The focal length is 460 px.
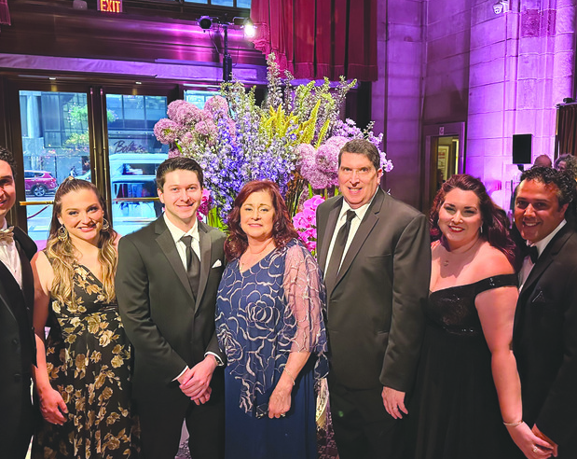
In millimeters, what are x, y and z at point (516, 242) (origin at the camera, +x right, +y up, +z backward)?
(924, -49, -1922)

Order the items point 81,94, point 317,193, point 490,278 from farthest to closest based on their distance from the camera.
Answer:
point 81,94
point 317,193
point 490,278

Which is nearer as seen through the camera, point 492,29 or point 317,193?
point 317,193

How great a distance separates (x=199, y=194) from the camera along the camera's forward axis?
6.11 ft

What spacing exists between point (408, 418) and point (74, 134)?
14.5ft

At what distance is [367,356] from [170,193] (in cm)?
101

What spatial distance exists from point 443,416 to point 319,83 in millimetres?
4292

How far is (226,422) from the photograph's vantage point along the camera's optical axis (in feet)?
6.16

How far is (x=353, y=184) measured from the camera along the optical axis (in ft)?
6.11

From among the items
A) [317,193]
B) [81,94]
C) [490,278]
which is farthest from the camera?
[81,94]

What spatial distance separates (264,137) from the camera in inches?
86.4

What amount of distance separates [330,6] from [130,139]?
2.68 m

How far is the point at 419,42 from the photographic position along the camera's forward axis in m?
5.81

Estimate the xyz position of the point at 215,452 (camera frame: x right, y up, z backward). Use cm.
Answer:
(-30, -92, -195)

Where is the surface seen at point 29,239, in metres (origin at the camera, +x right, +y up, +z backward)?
(-1.06, -0.04, -1.86)

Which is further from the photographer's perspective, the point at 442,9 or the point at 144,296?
the point at 442,9

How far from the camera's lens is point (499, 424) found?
1.74 metres

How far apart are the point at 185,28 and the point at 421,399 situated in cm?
445

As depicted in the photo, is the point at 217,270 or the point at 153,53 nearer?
the point at 217,270

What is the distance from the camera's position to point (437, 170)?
19.4ft

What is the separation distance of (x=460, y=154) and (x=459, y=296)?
171 inches

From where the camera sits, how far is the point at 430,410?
5.99ft

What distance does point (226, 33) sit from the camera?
193 inches
